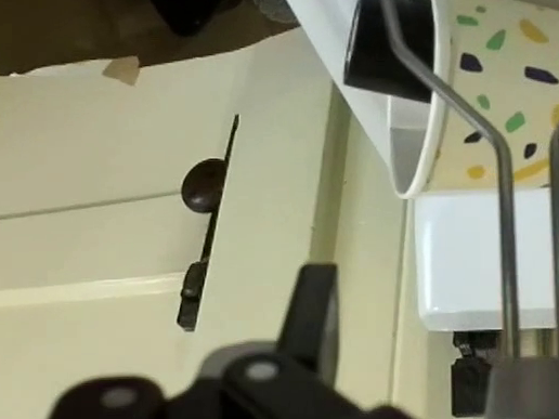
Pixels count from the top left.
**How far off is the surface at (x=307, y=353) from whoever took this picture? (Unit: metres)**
It's roughly 0.126 m from the lens.

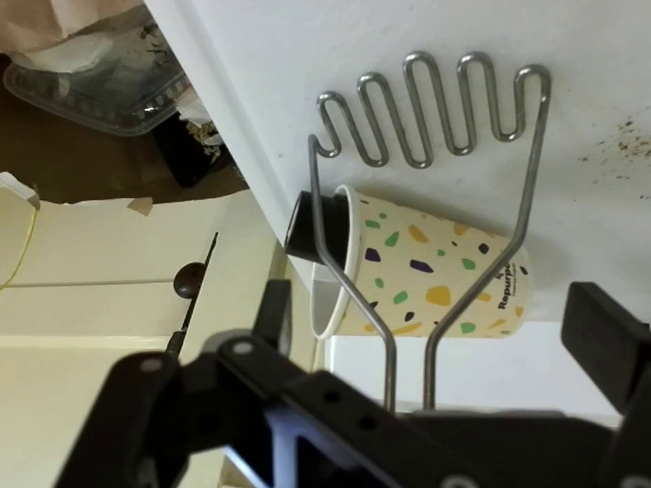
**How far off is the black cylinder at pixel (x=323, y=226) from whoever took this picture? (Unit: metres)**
It's roughly 0.273 m from the lens.

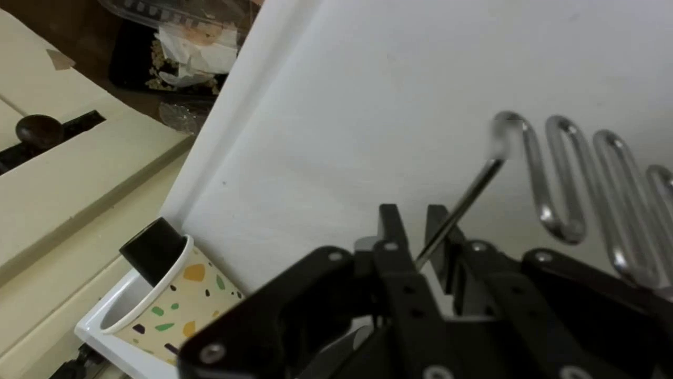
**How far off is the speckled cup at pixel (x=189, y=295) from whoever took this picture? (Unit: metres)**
It's roughly 0.259 m from the lens.

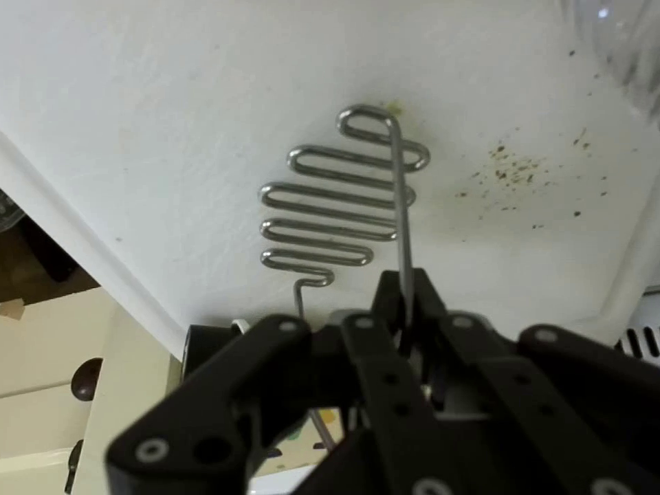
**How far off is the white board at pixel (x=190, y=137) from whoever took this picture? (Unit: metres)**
It's roughly 0.183 m from the lens.

